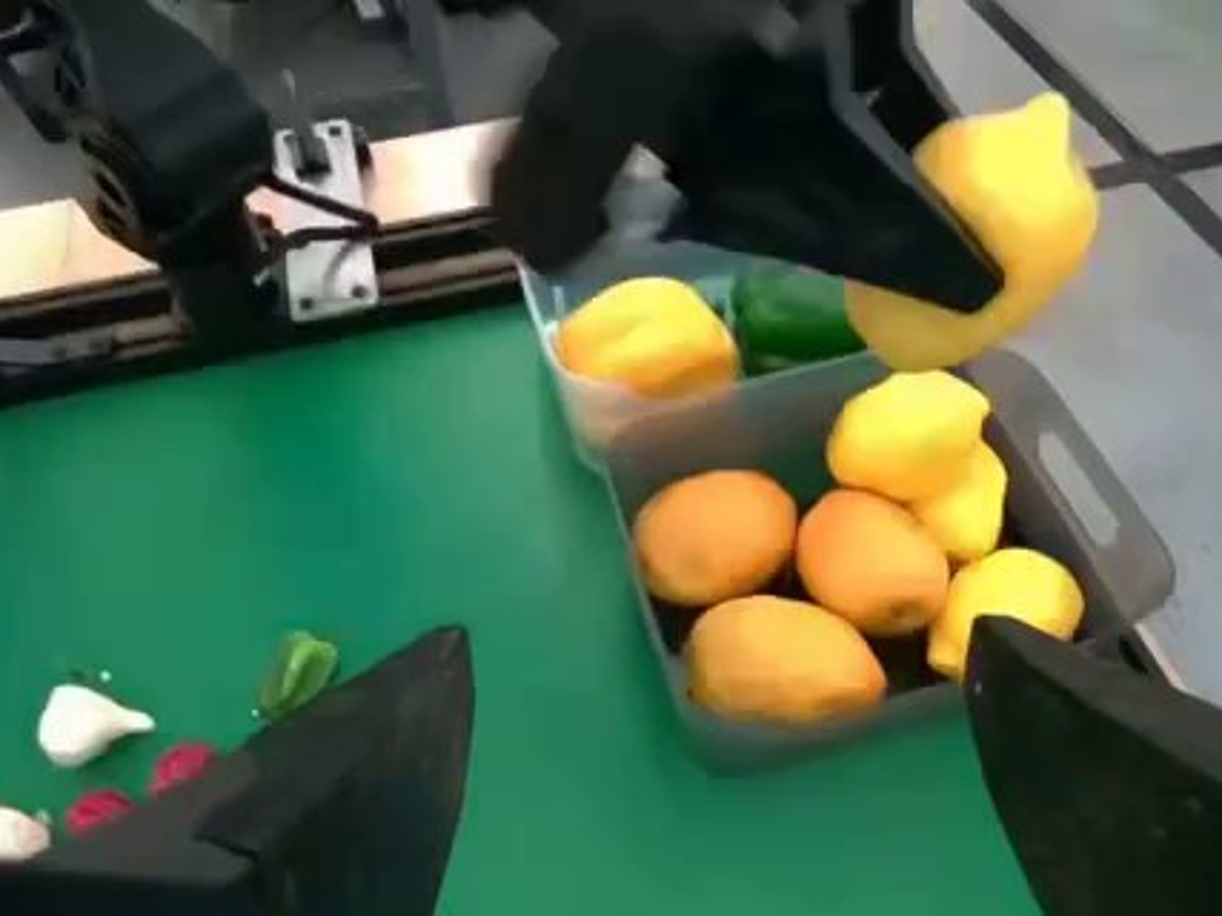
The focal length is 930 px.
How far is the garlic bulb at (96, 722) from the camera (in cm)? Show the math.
Actual size ≈ 2.9 cm
Edges: (77, 764), (107, 699)
Apparent size = √((107 - 77)² + (764 - 699)²) = 72 px
Distance = focal length · actual size / apparent size = 930 · 2.9 / 72 = 37.5 cm
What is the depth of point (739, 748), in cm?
37.2
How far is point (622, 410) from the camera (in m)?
0.426
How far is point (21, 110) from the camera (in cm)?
207.8
